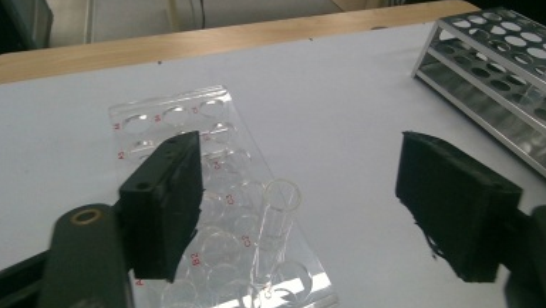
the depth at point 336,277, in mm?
Around 207mm
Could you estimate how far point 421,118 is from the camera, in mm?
Around 323mm
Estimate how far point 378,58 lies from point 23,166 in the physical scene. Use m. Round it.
Around 0.39m
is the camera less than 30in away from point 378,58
Yes
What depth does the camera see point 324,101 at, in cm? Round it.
Around 33cm
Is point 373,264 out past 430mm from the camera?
No
